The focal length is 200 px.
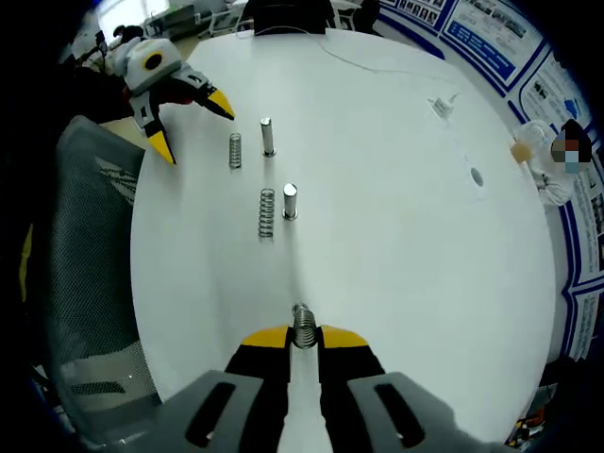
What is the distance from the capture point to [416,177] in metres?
0.251

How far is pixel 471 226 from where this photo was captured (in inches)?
9.49

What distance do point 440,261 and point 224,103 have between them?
34.2cm

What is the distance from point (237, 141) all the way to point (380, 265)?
0.791 ft

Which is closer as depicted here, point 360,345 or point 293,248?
point 360,345

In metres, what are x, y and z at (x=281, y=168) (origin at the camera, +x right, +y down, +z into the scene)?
(-0.029, -0.080, 0.235)

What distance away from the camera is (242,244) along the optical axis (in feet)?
0.679

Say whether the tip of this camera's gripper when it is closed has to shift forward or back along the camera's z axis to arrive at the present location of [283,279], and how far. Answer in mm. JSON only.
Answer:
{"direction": "forward", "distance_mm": 75}

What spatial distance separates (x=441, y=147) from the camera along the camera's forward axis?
10.96 inches

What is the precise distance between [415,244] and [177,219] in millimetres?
297

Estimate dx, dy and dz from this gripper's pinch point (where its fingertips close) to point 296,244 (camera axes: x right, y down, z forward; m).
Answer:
(-0.013, -0.050, 0.086)

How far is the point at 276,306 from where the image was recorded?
19.3 cm

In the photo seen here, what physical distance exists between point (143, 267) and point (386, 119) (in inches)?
16.79

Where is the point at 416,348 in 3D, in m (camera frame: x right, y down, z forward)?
(0.138, 0.143, 0.188)

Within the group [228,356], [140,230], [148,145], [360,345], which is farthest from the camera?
[148,145]

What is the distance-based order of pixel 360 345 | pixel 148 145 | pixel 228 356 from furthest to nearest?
pixel 148 145, pixel 228 356, pixel 360 345

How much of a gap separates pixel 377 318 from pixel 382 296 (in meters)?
0.025

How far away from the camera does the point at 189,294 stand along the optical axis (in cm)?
18.7

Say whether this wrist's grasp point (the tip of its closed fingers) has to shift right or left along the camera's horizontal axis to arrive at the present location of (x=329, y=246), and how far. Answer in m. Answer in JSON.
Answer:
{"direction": "right", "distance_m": 0.023}

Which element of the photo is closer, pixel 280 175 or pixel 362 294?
pixel 362 294

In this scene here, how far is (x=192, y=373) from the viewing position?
16.1cm

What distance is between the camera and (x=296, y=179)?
23.2 cm

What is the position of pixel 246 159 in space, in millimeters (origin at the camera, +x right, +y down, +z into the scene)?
(-75, -96, 236)

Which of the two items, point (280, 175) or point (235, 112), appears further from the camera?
point (235, 112)

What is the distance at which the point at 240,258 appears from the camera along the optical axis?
203mm

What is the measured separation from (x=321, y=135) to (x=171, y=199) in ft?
0.725

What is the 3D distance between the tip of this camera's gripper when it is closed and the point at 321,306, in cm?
7.3
